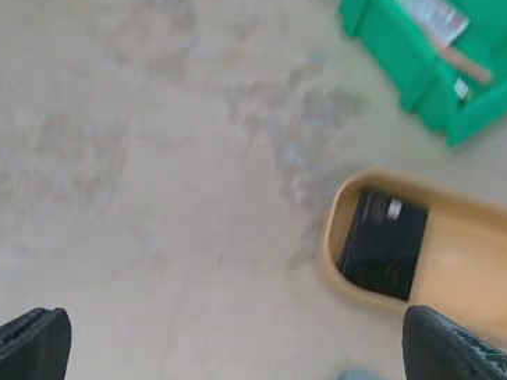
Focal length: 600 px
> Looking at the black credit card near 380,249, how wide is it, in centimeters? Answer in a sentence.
For the black credit card near 380,249, the width is 5.7 centimeters.
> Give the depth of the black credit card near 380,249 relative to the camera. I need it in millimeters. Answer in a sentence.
From the viewpoint of this photo, the black credit card near 380,249 is 463 millimeters away.
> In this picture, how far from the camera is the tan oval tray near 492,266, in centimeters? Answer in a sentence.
Measured from the camera, the tan oval tray near 492,266 is 49.2 centimeters away.
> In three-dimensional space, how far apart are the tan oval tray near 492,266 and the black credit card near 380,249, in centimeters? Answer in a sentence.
distance from the tan oval tray near 492,266 to the black credit card near 380,249 is roughly 10.3 centimeters
